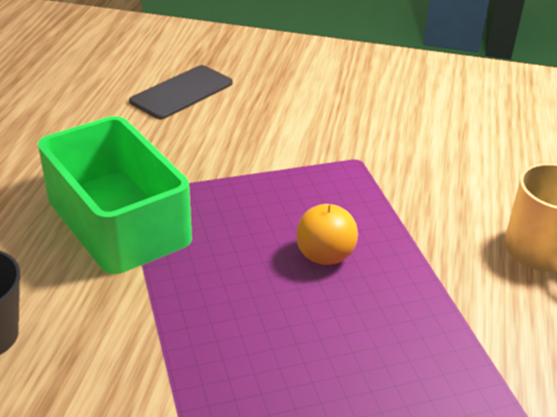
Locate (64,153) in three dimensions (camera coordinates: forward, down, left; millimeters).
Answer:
(955, -65, 252)

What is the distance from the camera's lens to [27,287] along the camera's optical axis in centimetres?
85.3

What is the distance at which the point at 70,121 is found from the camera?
111.1cm

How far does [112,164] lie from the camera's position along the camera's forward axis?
3.302ft

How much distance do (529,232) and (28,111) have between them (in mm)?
692

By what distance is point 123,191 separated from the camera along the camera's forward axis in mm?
985

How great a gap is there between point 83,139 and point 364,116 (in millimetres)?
403

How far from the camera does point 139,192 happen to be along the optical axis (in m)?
0.98

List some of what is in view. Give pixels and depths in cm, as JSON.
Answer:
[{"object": "mug", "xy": [551, 226], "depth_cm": 85.8}, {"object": "bin", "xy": [113, 186], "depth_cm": 99.2}, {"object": "phone", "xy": [180, 92], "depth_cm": 116.6}]

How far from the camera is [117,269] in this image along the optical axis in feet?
2.85

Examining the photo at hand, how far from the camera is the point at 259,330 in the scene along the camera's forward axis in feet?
2.67

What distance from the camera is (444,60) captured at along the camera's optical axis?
4.236 feet

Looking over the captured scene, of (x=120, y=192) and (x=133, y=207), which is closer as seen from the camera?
(x=133, y=207)

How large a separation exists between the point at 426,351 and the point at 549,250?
0.20 meters

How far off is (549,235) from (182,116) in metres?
0.53

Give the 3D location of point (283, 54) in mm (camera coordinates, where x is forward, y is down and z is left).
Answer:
(1287, -247, -8)
